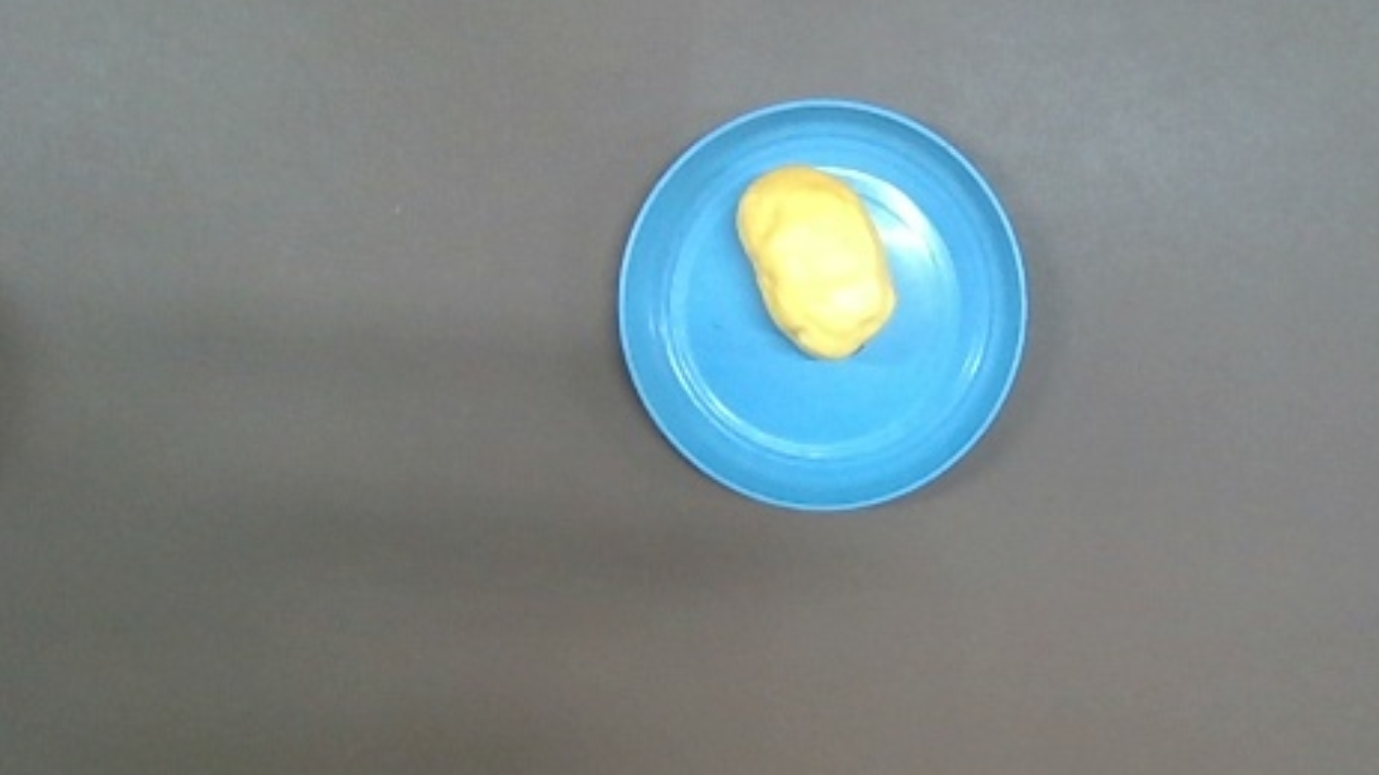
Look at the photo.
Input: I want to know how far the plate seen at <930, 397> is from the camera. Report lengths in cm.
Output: 57.7 cm
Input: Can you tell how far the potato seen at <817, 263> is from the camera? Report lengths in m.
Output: 0.521 m
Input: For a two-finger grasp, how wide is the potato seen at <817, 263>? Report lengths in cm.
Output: 6.1 cm
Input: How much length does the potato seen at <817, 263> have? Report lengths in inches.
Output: 3.6 in
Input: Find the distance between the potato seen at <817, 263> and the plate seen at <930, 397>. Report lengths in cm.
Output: 9.7 cm
